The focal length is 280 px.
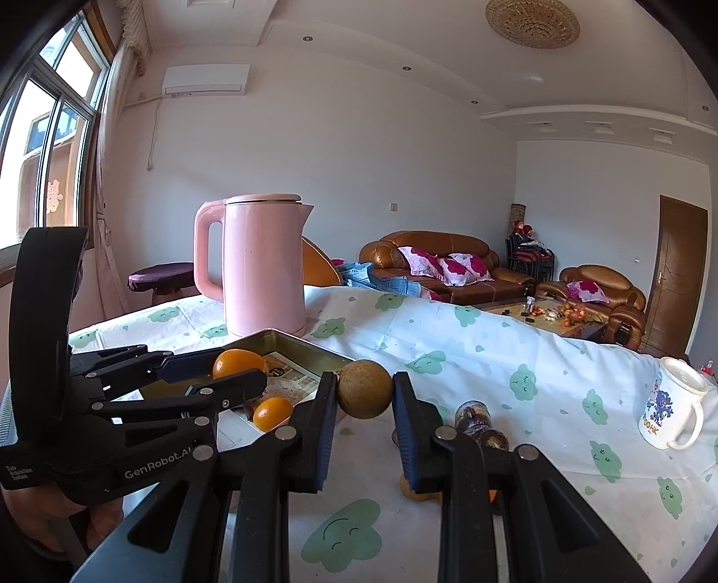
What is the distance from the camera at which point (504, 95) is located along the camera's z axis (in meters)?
2.401

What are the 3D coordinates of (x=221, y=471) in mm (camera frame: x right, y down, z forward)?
(-40, 46, 61)

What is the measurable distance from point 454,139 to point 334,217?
208.9 cm

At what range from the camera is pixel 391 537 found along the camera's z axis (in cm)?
14.2

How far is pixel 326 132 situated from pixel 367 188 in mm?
752

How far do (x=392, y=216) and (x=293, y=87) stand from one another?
1804 mm

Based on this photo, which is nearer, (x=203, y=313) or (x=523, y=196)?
(x=203, y=313)

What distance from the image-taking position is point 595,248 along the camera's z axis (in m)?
2.835

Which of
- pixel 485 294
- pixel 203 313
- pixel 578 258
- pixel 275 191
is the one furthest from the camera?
pixel 578 258

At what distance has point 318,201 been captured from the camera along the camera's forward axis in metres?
2.518

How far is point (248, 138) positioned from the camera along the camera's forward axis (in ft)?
6.525

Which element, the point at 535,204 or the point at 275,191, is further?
the point at 535,204

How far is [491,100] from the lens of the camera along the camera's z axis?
8.646ft

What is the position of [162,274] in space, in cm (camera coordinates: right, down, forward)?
(-142.5, -24.5, 157.6)

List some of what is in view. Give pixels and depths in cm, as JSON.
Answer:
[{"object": "brown fruit", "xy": [365, 395], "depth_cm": 10.6}]

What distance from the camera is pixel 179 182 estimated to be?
1.808 m

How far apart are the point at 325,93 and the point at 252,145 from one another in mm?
956

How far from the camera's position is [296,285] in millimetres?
421
